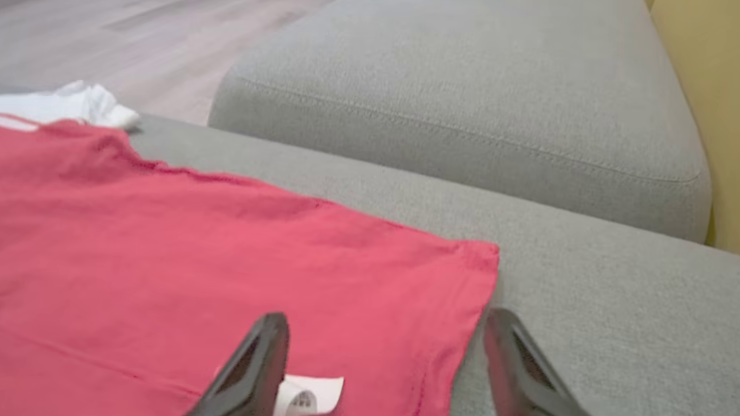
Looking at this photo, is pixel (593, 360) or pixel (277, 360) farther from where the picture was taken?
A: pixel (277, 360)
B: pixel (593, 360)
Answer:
B
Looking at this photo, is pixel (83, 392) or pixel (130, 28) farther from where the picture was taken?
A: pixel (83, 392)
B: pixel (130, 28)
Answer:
B
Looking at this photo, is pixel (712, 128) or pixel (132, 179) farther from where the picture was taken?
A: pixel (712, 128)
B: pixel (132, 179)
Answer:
A
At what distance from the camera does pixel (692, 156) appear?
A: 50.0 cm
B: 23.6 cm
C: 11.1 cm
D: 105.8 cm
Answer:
A
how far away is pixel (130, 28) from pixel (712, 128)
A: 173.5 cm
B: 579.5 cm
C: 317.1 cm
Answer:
A
